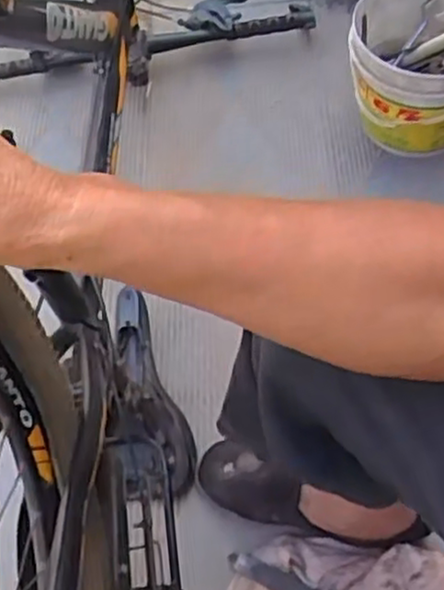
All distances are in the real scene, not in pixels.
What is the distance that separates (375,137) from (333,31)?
0.25m

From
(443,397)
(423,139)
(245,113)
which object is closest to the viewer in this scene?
(443,397)

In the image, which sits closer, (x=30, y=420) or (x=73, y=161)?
(x=30, y=420)

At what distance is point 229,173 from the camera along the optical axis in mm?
1042

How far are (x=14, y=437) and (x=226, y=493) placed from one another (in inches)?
13.09

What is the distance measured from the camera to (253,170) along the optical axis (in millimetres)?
1050

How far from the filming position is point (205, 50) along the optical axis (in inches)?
45.69

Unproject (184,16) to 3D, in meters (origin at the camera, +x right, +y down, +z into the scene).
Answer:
(-0.064, -0.472, 1.166)

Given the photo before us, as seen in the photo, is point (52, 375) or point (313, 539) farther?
point (313, 539)

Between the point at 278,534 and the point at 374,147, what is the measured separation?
1.847 ft

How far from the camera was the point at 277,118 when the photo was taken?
110.0 cm

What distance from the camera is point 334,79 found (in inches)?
44.55

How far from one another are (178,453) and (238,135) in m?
0.50

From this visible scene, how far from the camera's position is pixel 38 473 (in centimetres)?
58.2

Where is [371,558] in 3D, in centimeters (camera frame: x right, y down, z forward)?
(15.9, 27.6, 78.0)

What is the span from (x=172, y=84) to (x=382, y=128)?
0.37m

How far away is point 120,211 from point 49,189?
0.03 m

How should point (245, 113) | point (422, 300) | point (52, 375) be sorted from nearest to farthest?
point (422, 300) < point (52, 375) < point (245, 113)

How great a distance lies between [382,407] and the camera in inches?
15.46

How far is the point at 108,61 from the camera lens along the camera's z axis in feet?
2.94

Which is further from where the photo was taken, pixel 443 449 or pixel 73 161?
pixel 73 161

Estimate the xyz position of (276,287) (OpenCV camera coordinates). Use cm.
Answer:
(2.6, -0.4, 33.3)

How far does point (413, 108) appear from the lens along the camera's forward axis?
93.2 centimetres
